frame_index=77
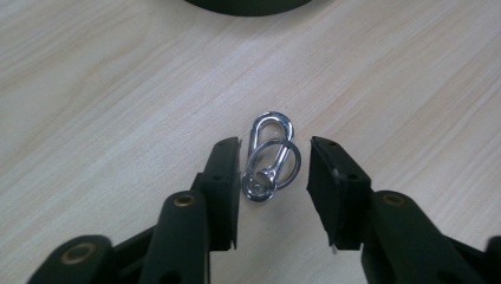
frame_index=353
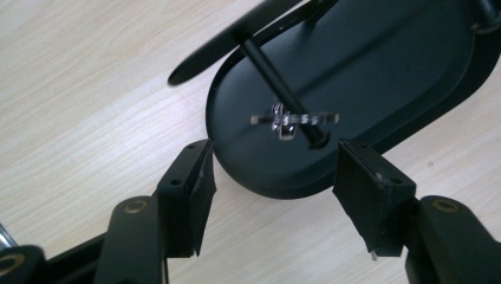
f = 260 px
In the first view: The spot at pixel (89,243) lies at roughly six centimetres from the camera.
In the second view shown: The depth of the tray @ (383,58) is twenty-six centimetres.
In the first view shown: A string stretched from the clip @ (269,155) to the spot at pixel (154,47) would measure nine centimetres.
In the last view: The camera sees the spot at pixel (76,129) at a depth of twenty-five centimetres.
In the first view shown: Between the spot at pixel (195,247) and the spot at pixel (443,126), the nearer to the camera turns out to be the spot at pixel (195,247).
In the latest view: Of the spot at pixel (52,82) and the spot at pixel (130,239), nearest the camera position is the spot at pixel (130,239).
